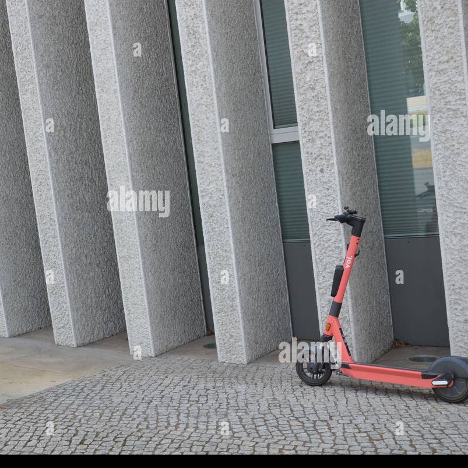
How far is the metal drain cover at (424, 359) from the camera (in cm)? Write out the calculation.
Opposite edges: (408, 358), (436, 359)
Real span ≈ 24.6 cm
Span in pixels = √((436 − 408)² + (359 − 358)²) = 28 px
Focal length ≈ 740 px
Depth = focal length × real span / span in pixels = 740 × 24.6 / 28 = 650.1 cm
